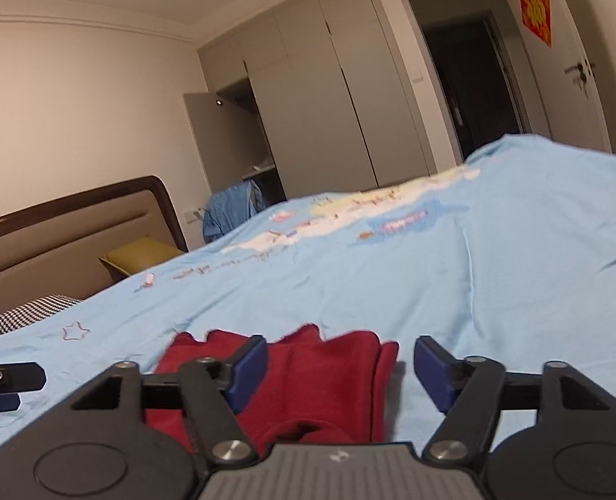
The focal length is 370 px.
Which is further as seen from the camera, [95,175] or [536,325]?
[95,175]

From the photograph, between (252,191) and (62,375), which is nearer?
(62,375)

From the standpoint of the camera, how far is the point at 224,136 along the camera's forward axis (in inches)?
132.50

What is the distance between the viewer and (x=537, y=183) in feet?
2.142

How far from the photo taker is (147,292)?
1.052 metres

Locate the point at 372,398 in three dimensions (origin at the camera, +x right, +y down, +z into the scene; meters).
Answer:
(0.046, 0.108, 0.251)

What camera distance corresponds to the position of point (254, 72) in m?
3.053

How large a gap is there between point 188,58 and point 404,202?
2.994 m

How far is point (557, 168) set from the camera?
693 millimetres

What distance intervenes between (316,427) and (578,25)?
2.968 m

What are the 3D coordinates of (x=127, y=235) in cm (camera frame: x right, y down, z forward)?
(-108.5, -9.2, 203.9)

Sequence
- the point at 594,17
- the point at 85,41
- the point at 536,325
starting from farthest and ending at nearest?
1. the point at 85,41
2. the point at 594,17
3. the point at 536,325

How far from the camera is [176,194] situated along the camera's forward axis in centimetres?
278.8

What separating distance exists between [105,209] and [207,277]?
1342 millimetres

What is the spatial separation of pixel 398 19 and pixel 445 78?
59.31 inches

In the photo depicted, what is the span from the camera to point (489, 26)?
324.4cm

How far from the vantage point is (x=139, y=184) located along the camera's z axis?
2237mm

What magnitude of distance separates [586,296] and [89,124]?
2722 millimetres

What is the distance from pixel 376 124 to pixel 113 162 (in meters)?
2.000

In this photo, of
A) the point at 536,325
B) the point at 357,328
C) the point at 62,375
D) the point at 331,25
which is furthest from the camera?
the point at 331,25

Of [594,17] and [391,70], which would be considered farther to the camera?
[391,70]

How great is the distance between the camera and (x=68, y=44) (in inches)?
76.28

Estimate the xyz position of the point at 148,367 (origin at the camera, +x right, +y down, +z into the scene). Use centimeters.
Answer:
(-23.9, 17.2, 49.5)
